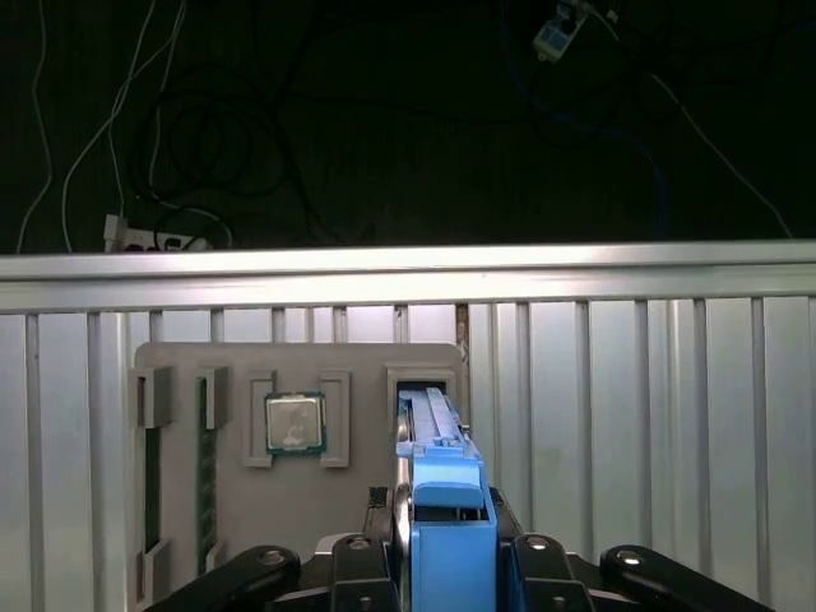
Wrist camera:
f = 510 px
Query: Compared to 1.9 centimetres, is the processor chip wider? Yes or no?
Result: Yes.
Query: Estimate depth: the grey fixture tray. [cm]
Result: 31.8 centimetres.
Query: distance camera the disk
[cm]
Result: 12.4 centimetres.
